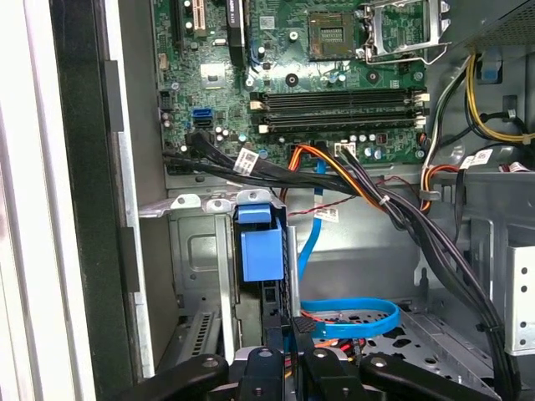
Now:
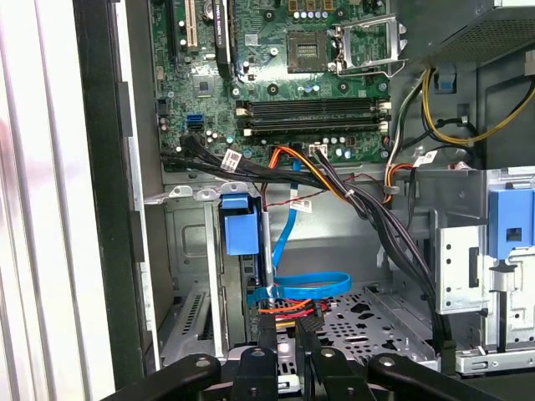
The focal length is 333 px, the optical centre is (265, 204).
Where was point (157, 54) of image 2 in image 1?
[159, 40]
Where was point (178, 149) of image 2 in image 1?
[183, 148]
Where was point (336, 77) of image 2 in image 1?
[365, 65]
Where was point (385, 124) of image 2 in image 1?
[422, 118]
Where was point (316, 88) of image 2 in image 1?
[342, 78]
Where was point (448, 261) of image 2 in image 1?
[523, 288]
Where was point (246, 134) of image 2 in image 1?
[261, 131]
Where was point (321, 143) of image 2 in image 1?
[348, 141]
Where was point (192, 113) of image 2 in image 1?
[199, 107]
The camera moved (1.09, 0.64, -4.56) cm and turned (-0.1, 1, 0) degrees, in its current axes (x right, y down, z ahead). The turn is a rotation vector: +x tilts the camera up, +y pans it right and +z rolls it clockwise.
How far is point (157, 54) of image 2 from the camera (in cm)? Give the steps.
Match in image 1: (159, 40)
Lens distortion: small
Without the rotation = (159, 40) rotated by (0.1, -1, 0) degrees = (152, 38)
Shift in y = 38 - 54 = -16 px
Pixels from centre = 38 - 204 = -166 px
Depth = (focal length * move down - pixels from centre * move ahead) / shift = (333 * 0.64 - (-166) * (-4.56)) / (-16) = (213.12 - 756.96) / (-16) = -543.84 / (-16) = 34.0 cm
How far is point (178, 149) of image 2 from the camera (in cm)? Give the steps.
Match in image 1: (183, 148)
Lens distortion: small
Without the rotation = (183, 148) rotated by (0.1, -1, 0) degrees = (177, 147)
Shift in y = 147 - 149 = -2 px, too small to triangulate
Estimated depth ≈ 33.7 cm
